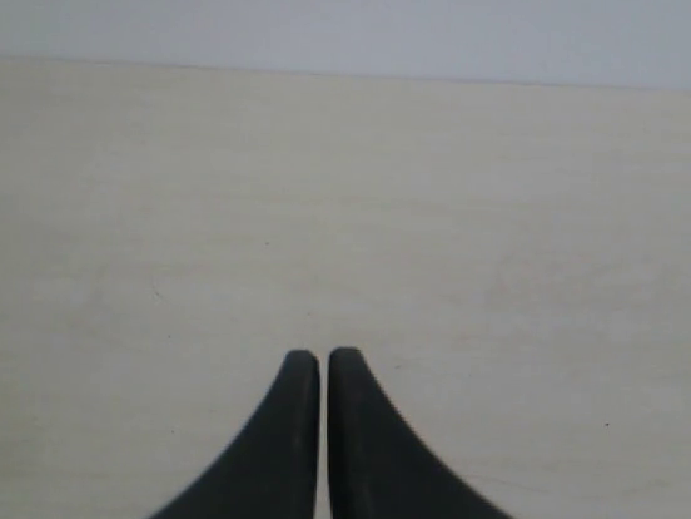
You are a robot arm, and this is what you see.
The distance between the camera and the surface at 258,463 comes out to 7.8 cm.
The distance between the lens and the surface at 402,257 is 42.8 cm.
Of the surface at 127,301 and the surface at 563,435, the more distant from the viewpoint is the surface at 127,301.
From the viewpoint of this photo, the surface at 590,357 is 36.8 cm away.
The distance from the camera to the surface at 145,38 is 63.5 cm.
Along the camera's viewing axis, the surface at 542,262 is 43.4 cm out.
